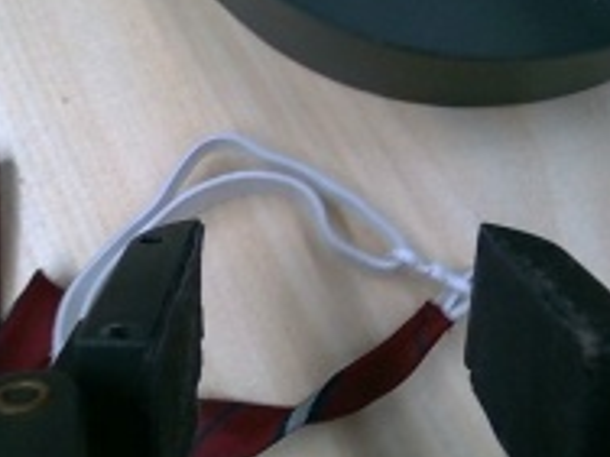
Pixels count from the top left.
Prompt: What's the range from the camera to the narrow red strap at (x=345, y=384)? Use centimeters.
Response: About 14.9 cm from the camera.

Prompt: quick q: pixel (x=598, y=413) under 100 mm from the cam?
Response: Yes

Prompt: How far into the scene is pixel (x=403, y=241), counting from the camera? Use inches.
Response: Approximately 6.1 in.

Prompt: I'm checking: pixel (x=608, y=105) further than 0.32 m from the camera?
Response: No

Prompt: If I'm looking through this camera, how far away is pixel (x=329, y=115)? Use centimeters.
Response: Pixel (x=329, y=115) sits about 15.9 cm away.

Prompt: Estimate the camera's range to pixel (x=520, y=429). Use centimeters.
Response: 8.6 cm or so.

